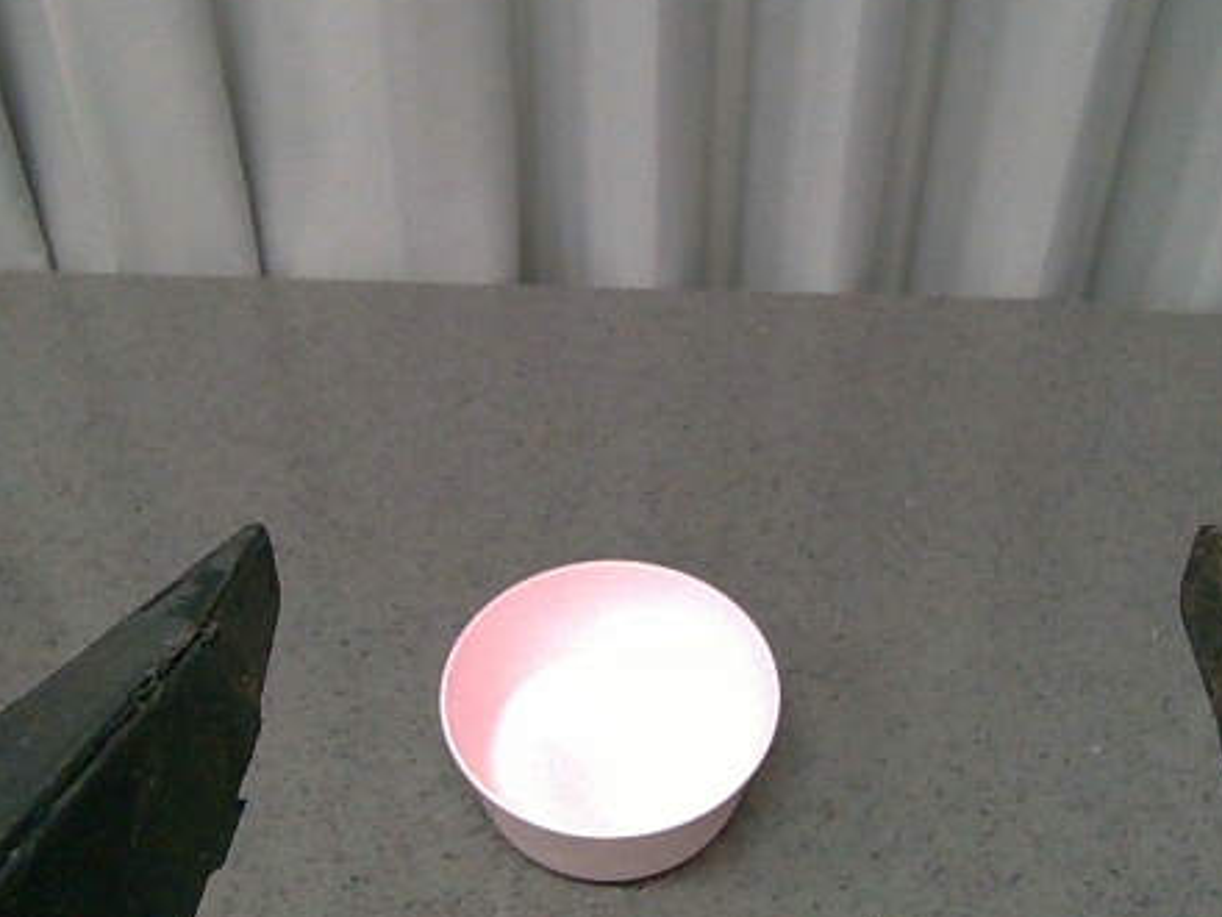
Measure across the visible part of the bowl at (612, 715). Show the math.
Physical size ≈ 12.3 cm
Edge pixels: (529, 578), (707, 847)
Apparent size = √((707 − 529)² + (847 − 578)²) = 323 px
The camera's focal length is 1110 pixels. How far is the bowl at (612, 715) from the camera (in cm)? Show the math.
Distance = focal length × physical size ÷ apparent size = 1110 × 12.3 ÷ 323 = 42.3 cm
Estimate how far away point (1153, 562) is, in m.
0.521
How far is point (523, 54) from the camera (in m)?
0.690
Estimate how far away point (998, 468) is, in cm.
58.3
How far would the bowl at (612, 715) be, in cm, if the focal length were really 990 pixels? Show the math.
Distance = focal length × physical size ÷ apparent size = 990 × 12.3 ÷ 323 = 37.7 cm
